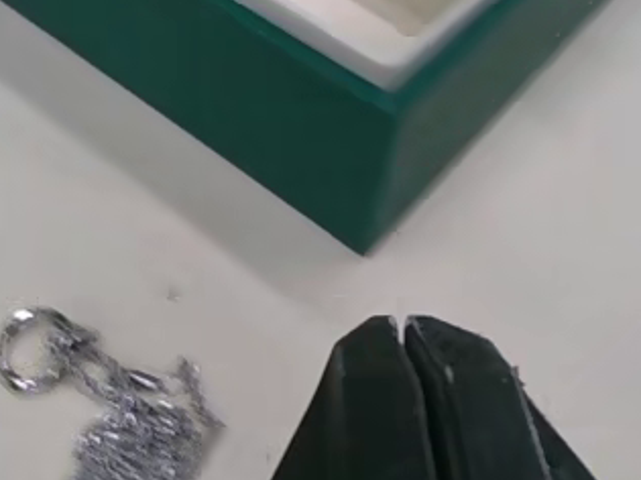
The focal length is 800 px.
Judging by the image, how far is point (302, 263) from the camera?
0.701 ft

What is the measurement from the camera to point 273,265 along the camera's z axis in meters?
0.213

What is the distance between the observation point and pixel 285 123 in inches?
7.54

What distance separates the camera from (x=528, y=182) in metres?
0.232

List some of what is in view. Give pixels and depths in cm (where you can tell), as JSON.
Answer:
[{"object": "chain", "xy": [108, 432]}, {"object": "jewelry box", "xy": [294, 100], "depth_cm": 18.4}]

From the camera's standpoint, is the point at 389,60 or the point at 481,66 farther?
the point at 481,66

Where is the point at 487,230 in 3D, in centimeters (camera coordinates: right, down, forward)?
(4.7, -0.2, 22.3)

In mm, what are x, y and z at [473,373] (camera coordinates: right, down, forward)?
(15, 13, 77)

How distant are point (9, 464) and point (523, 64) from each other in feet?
0.562

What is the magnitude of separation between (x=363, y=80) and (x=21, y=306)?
0.106 meters

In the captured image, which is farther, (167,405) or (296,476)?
(167,405)

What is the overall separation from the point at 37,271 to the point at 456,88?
11.6 cm

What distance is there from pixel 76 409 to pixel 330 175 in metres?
0.084

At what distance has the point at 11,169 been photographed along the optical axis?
22.2cm

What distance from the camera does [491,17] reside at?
0.183m

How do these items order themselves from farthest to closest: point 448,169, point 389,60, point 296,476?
point 448,169 > point 389,60 > point 296,476

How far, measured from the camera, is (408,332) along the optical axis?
9.2 centimetres

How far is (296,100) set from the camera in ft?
0.600
